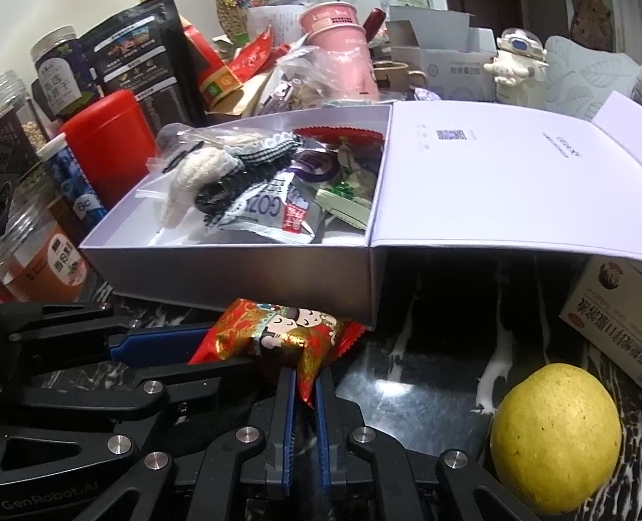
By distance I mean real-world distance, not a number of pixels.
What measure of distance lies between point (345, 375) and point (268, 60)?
42.8 centimetres

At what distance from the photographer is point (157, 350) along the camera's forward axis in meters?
0.114

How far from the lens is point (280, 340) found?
4.33 inches

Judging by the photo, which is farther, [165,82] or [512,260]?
[165,82]

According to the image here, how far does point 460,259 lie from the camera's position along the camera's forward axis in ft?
0.601

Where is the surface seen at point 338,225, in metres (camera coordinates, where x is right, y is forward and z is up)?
(0.013, 0.216, 0.025)

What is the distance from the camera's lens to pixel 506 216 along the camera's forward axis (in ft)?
0.349

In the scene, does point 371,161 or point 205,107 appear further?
point 205,107

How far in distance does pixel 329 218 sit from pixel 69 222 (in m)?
0.265

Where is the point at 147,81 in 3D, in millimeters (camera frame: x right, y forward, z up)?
(-210, 279, 234)

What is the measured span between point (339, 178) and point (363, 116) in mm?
117

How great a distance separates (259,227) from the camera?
185 millimetres

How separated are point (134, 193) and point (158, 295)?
112mm

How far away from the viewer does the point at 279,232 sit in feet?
0.594

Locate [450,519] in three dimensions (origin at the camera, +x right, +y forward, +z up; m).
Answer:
(0.031, 0.044, -0.058)

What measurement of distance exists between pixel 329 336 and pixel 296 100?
0.935ft

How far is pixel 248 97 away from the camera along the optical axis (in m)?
0.343

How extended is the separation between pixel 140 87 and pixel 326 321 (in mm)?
371

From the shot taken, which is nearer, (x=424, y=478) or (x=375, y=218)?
(x=424, y=478)

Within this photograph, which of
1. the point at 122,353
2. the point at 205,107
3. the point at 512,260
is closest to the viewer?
the point at 122,353

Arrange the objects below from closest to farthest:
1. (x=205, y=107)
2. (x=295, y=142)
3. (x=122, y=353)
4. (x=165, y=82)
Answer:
(x=122, y=353) < (x=295, y=142) < (x=165, y=82) < (x=205, y=107)

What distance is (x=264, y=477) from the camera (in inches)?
2.34

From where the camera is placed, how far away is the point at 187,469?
58 mm
